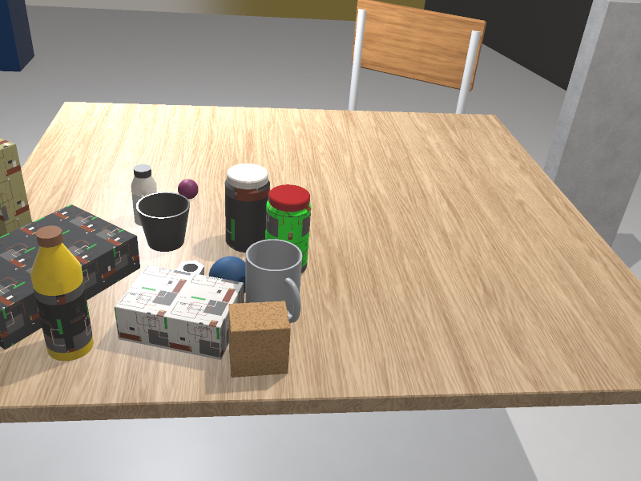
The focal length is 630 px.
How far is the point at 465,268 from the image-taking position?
43.54 inches

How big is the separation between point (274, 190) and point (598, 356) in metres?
0.553

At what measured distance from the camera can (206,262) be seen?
1.064 m

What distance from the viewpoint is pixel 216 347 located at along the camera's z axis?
0.861 meters

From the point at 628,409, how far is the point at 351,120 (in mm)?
1116

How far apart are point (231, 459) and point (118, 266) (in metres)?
0.734

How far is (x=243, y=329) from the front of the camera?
2.648ft

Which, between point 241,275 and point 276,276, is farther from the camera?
point 241,275

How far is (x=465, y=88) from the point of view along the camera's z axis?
78.44 inches

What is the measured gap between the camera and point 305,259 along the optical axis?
3.417ft

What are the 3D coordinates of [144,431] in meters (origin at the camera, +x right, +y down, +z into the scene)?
(-0.442, 0.480, 1.576)

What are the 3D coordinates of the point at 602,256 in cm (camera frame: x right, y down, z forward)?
(52.6, 2.9, 117.2)

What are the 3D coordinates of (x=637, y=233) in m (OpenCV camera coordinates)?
(1.308, -0.028, 2.591)

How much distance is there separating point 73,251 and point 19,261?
7.5cm

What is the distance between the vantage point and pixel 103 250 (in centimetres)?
96.1

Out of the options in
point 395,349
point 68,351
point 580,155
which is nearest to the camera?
point 68,351

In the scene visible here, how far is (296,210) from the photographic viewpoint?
97.3 centimetres

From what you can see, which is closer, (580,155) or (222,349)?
(222,349)

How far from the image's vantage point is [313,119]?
1633 mm

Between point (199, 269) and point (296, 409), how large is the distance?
300 mm

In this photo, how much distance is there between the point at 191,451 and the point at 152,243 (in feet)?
2.266

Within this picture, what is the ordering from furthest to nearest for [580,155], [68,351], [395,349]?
[580,155], [395,349], [68,351]

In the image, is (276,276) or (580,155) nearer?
(276,276)
